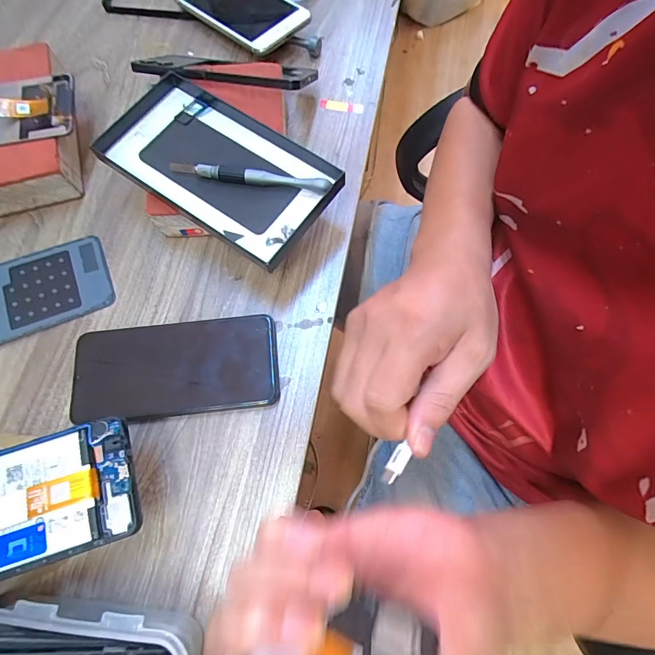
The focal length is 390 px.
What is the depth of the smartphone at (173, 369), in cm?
31.5
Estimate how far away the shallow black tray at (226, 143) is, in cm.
32.8
